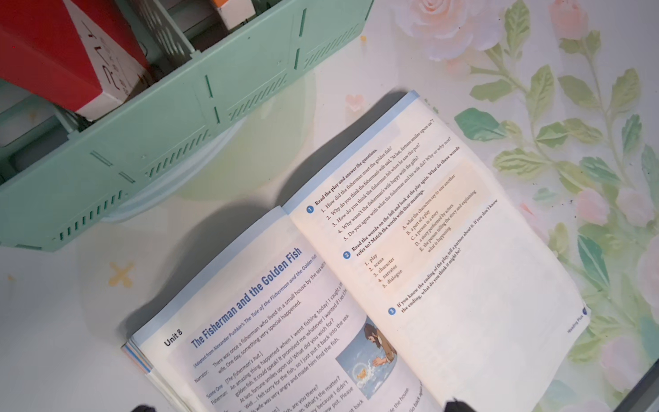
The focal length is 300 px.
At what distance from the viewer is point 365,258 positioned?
0.852 feet

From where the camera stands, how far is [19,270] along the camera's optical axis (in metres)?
0.210

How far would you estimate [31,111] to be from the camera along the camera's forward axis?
228 millimetres

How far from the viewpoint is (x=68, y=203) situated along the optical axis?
18.6 cm

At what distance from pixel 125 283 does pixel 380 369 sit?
0.214 metres

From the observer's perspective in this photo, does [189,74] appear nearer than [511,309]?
Yes

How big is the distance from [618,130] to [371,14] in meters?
0.280

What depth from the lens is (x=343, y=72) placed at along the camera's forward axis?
11.34 inches

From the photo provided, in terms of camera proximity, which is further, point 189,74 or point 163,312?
point 163,312

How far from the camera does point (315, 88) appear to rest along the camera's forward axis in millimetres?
280

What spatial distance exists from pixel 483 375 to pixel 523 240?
117 millimetres

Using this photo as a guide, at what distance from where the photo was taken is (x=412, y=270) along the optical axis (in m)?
0.266

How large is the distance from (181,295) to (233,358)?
2.38 inches

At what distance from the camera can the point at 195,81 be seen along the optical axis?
18.2 centimetres

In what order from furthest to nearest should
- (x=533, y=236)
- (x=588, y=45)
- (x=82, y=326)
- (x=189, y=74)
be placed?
(x=588, y=45) → (x=533, y=236) → (x=82, y=326) → (x=189, y=74)

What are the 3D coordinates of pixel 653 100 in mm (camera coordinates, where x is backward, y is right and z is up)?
(-357, 342, 104)

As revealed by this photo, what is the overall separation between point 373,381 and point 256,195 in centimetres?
17.1

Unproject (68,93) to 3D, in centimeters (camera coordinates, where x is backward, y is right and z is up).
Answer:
(-13.9, -12.8, 5.1)

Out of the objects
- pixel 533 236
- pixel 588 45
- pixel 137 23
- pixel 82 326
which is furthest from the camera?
pixel 588 45

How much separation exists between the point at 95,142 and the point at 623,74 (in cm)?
49.2

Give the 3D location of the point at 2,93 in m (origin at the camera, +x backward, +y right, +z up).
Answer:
(-0.226, -0.266, 0.086)

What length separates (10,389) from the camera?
0.197 metres
